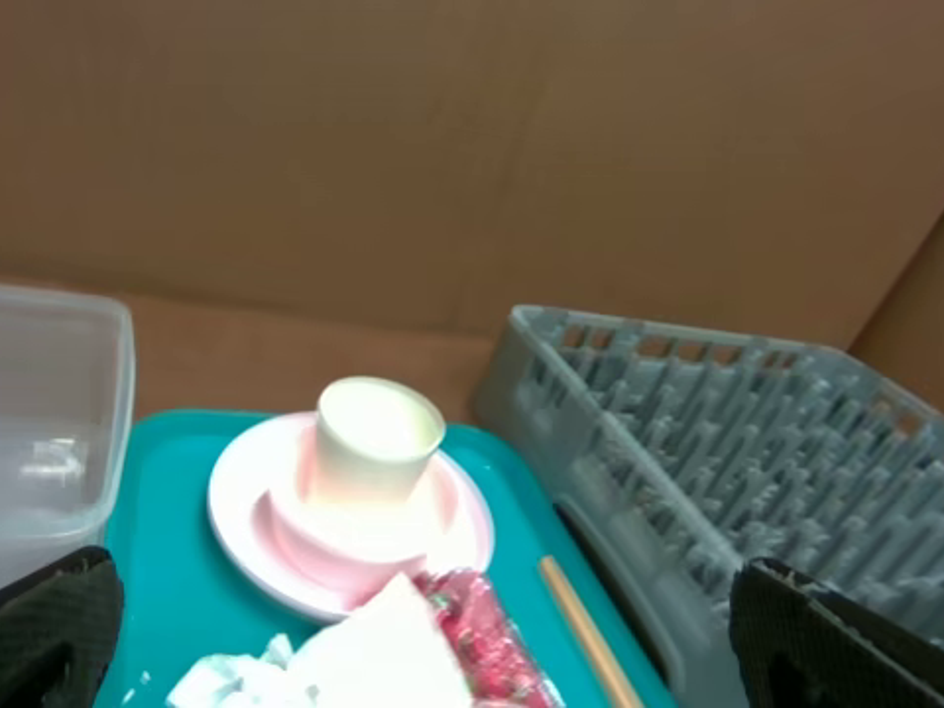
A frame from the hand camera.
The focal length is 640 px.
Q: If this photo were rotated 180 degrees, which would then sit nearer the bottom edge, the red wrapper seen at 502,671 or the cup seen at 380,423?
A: The cup
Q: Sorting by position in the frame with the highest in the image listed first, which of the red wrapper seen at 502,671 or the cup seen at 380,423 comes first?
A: The cup
